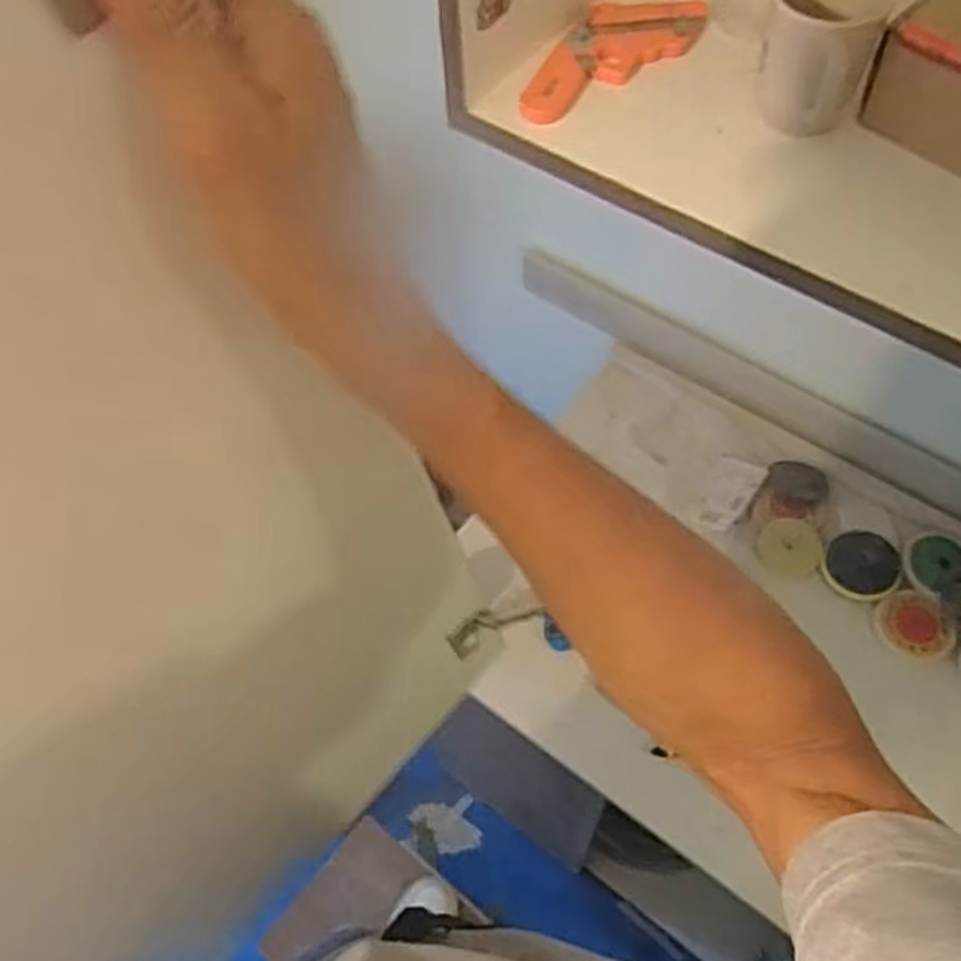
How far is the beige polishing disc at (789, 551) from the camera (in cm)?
115.1
